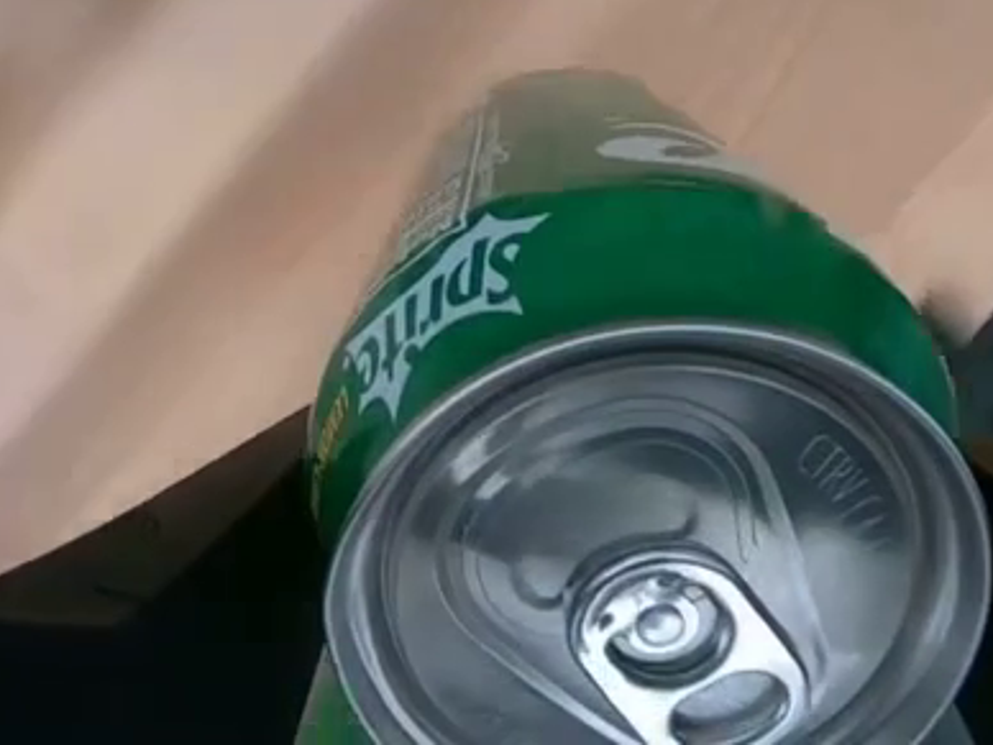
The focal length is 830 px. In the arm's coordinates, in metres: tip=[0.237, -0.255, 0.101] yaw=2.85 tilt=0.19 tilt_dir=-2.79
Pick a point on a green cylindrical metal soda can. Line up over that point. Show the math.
Green cylindrical metal soda can: at (638, 462)
Going straight down, the gripper lands at: (606, 437)
Gap right in the image ≈ -0.007 m (measured in the arm's xy plane; from this camera angle, the point appears right of the landing spot)
Gap up in the image ≈ 0.014 m (measured in the arm's xy plane; from this camera angle, the point appears below the landing spot)
Image right, in the arm's axes = (cos(yaw), sin(yaw)) = (cos(2.85), sin(2.85)) = (-0.958, 0.287)
Image up, in the arm's axes = (-sin(yaw), cos(yaw)) = (-0.287, -0.958)
Move = gap right × image right + gap up × image up = -0.007 × (-0.958, 0.287) + 0.014 × (-0.287, -0.958) = (0.003, -0.015) m
New position = tip + move = (0.237, -0.255) + (0.003, -0.015) = (0.240, -0.270) m
Distance to move = √(0.003² + (-0.015)²) = 0.015 m
Already lined up (within 0.02 m)? 0.015 < 0.02, so yes
